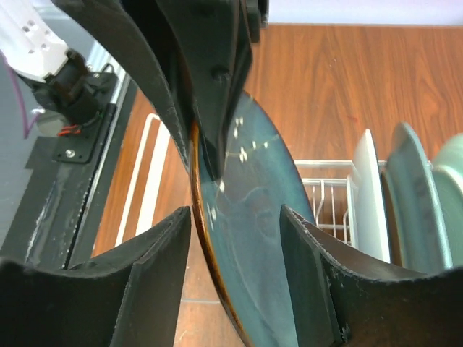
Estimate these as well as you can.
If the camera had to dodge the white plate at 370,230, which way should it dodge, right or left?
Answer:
left
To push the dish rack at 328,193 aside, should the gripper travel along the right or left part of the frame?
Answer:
right
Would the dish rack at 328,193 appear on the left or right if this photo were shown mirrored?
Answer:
left
